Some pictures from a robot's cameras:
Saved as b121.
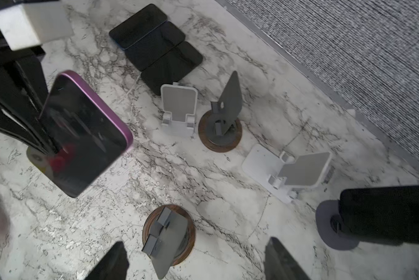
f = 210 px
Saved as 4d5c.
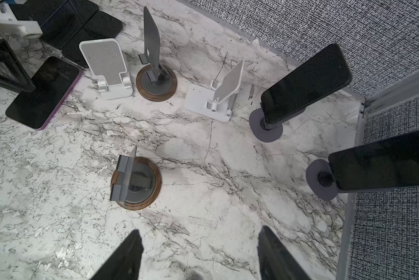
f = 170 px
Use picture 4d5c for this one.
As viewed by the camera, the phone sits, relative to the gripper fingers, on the left.
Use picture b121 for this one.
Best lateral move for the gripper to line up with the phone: left.
